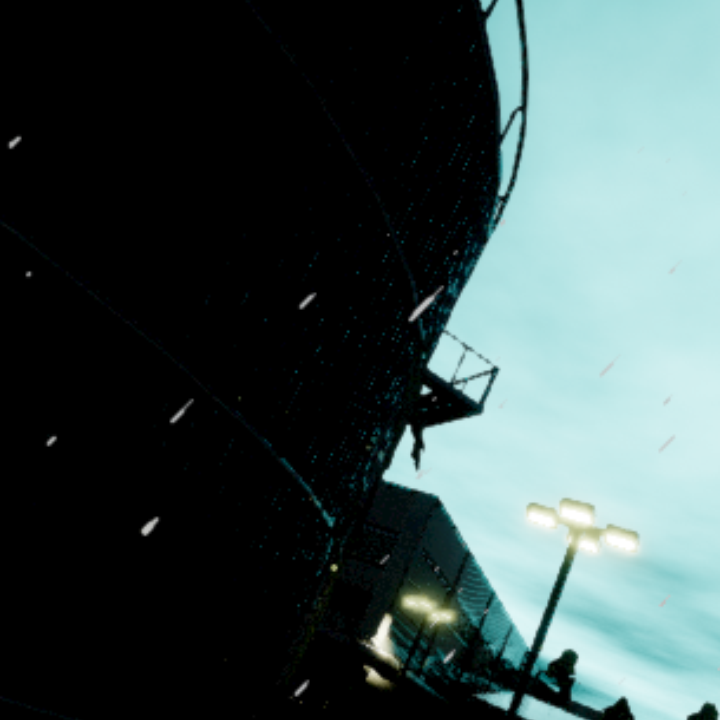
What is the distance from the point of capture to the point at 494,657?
177 feet

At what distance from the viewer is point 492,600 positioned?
161 feet

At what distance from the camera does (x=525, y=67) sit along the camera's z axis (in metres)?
11.8

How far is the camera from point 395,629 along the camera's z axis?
36042mm

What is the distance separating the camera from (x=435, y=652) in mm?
41926

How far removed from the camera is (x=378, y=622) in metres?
34.1

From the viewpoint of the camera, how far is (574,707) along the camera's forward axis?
75.2 meters

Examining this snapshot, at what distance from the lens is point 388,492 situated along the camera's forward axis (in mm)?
38021

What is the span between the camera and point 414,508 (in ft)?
121
